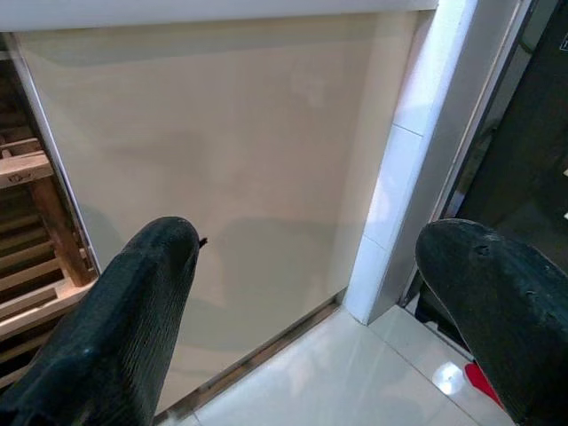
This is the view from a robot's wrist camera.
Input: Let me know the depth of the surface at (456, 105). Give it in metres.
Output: approx. 0.634 metres
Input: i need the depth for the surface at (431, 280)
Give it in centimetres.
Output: approx. 9.6 centimetres
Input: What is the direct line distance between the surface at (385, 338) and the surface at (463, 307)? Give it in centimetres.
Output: approx. 101.0 centimetres
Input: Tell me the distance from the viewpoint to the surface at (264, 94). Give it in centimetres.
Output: approx. 44.1 centimetres
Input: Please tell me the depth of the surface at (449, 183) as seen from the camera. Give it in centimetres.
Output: approx. 78.1 centimetres
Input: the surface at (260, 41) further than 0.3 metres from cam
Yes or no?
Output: yes
